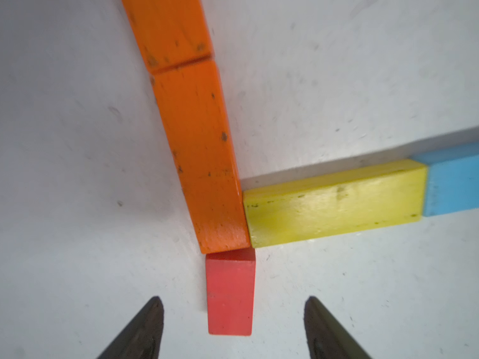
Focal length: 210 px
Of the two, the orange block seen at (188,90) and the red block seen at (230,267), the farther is the red block.
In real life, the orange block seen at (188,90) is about 88 mm long.
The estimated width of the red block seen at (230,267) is 29 mm.
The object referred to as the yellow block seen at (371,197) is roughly 87 mm long.
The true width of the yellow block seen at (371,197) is 30 mm.
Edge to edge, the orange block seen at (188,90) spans 28 mm.
